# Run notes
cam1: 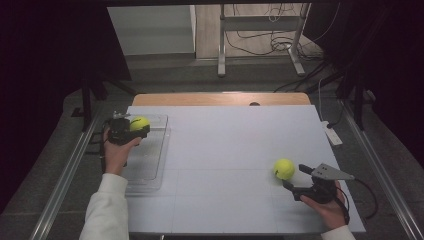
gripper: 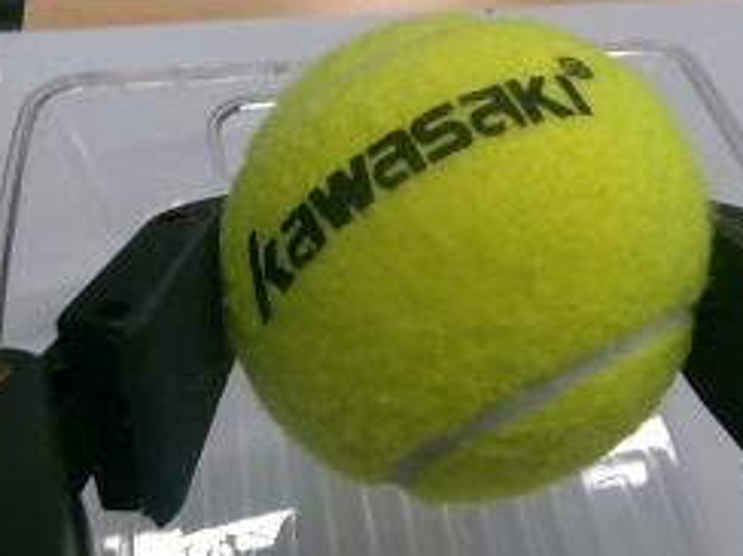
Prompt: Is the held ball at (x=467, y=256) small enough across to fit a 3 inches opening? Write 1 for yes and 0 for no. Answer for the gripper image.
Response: 1

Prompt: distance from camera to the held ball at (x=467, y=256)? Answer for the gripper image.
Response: 2.3 inches.

